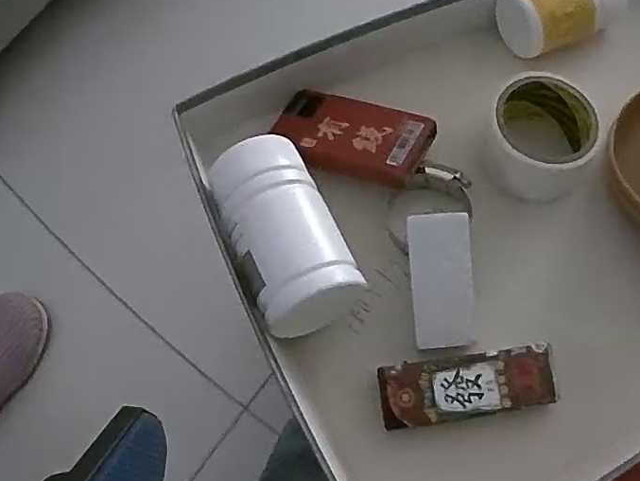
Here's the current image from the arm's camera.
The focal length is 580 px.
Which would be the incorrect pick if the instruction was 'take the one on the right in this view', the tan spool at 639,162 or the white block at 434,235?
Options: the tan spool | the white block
the white block
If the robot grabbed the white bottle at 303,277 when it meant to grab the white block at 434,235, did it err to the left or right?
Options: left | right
left
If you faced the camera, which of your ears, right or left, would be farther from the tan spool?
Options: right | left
right
